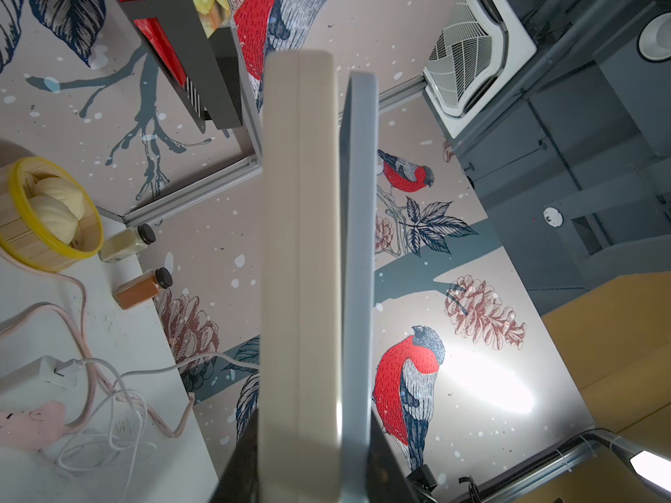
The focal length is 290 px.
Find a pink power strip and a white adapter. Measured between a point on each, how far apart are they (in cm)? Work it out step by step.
Pink power strip: pixel (33, 427), depth ≈ 32.7 cm
White adapter: pixel (33, 384), depth ≈ 29.6 cm
Gap in the image plane ≈ 6.5 cm
Depth gap = 32.7 − 29.6 = 3.1 cm
Total distance = √(gap in the image plane² + depth gap²) = √(6.5² + 3.1²) = 7.2 cm
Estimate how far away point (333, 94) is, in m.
0.08
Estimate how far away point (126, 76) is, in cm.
49.1
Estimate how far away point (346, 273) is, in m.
0.08
